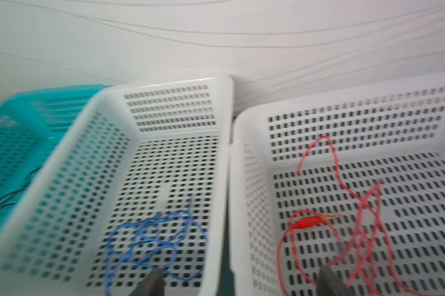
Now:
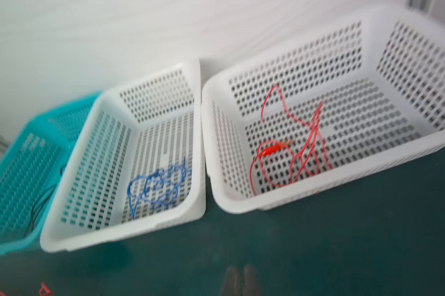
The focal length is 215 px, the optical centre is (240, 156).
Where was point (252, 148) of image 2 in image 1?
[281, 209]
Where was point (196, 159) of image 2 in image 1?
[215, 230]
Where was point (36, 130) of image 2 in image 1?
[13, 113]
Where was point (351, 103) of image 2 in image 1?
[418, 183]
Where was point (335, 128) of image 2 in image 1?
[396, 212]
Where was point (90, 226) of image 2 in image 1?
[45, 273]
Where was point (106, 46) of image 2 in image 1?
[121, 35]
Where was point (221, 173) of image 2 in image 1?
[250, 268]
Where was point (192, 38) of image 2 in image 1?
[228, 51]
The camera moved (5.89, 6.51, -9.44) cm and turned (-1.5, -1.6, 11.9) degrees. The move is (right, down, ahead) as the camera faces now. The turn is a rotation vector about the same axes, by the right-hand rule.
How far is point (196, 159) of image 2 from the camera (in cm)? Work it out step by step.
Match in image 1: (215, 230)
Lens distortion: small, but non-square pixels can throw off triangulation
Estimated depth ≈ 30.7 cm
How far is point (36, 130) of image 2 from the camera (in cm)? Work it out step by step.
Match in image 1: (13, 113)
Lens distortion: small
With the camera's turn undone = (13, 113) rotated by (1.5, 1.6, -11.9) degrees = (20, 154)
Shift in y = 154 − 130 = 24 px
Pixels from centre = 154 − 156 = -2 px
Depth = (focal length × move down − pixels from centre × move ahead) / shift = (215 × 6.51 − (-2) × (-9.44)) / 24 = (1399.65 − 18.88) / 24 = 1380.77 / 24 = 57.5 cm
